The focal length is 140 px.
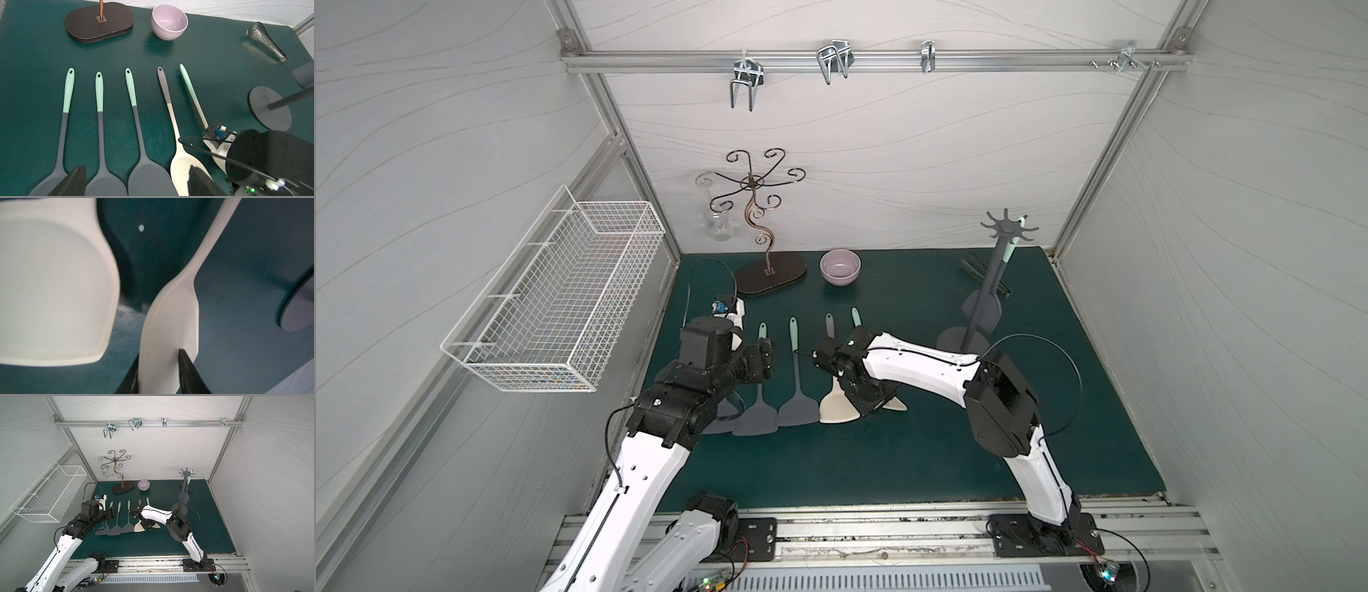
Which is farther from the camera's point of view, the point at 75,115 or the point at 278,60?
the point at 278,60

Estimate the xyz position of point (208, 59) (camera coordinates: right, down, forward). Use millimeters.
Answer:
(167, -120, 498)

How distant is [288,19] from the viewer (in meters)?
0.694

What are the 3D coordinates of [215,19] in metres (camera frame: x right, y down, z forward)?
(0.225, -0.293, 0.597)

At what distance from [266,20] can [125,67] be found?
0.666m

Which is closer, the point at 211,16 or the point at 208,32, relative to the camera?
the point at 208,32

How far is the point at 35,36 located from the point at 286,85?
2.634 feet

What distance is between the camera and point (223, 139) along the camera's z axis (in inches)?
10.78

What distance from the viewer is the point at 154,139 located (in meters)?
0.341

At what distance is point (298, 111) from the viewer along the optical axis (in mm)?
516

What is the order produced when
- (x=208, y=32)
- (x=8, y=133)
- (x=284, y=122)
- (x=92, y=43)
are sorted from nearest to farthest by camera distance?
(x=8, y=133)
(x=92, y=43)
(x=284, y=122)
(x=208, y=32)

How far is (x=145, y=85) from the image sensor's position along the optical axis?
1.275 ft

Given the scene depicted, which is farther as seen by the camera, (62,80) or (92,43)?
(92,43)

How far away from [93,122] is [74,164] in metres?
0.089

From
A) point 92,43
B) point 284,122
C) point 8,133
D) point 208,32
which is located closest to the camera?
point 8,133

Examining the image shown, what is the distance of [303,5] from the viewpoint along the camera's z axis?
2.100ft

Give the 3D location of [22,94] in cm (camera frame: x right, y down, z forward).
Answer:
(-30.7, -0.6, 28.5)

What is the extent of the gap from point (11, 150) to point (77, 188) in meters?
0.294

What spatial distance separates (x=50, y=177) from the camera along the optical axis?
9.74 inches

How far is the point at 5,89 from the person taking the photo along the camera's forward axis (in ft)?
0.911

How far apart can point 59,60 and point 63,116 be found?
0.148 m

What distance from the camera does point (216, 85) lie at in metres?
0.462

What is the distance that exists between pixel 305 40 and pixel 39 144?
1.047 metres
